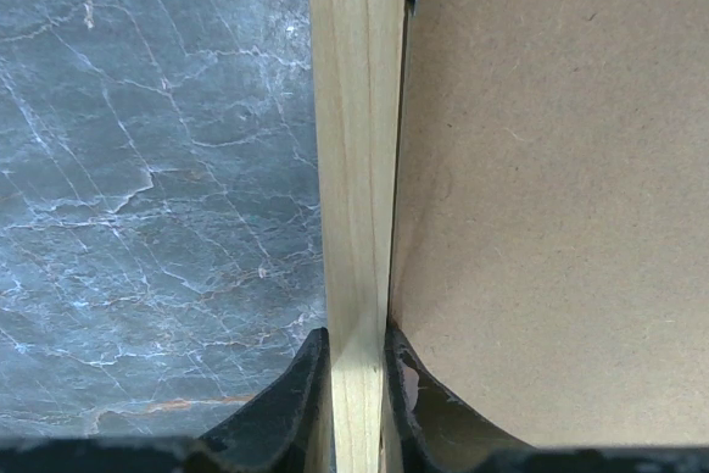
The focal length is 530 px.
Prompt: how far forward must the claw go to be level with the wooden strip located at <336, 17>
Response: 7 mm

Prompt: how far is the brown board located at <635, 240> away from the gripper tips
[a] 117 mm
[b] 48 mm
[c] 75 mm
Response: c

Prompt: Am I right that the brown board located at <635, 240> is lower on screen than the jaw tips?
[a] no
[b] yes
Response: a

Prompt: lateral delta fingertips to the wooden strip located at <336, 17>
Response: left 3 mm

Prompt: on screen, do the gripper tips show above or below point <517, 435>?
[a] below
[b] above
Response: b

